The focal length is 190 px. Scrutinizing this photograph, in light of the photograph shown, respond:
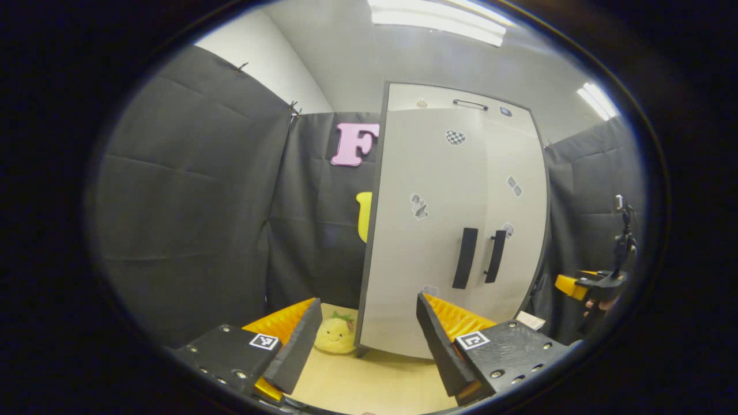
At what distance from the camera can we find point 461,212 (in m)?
0.370

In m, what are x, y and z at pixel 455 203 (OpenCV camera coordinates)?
(0.190, -0.017, 0.373)

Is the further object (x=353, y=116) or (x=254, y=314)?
(x=353, y=116)

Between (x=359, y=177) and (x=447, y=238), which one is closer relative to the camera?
(x=447, y=238)

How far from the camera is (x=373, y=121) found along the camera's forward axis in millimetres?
1034

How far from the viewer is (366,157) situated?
1021 millimetres

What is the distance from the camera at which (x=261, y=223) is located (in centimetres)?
86.5

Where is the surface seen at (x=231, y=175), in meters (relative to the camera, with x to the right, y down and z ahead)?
(-0.644, -0.187, 0.668)

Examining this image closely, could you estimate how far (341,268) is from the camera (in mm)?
954

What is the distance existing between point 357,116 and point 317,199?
65.7cm

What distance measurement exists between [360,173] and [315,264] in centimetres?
62.9

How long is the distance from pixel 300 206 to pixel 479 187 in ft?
2.882

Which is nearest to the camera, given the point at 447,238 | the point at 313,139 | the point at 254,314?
the point at 447,238

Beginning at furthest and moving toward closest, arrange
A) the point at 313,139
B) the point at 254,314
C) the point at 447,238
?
the point at 313,139, the point at 254,314, the point at 447,238

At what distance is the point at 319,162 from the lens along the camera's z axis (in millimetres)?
1017

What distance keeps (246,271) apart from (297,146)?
85.8 centimetres

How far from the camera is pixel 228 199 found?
2.160ft

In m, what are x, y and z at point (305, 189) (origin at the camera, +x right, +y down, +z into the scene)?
(-0.364, -0.139, 1.002)

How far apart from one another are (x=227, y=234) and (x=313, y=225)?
0.478 metres

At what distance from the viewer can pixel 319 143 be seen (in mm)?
1029

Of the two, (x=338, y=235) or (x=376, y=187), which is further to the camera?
(x=338, y=235)

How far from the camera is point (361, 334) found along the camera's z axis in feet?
1.405

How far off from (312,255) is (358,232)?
1.004ft
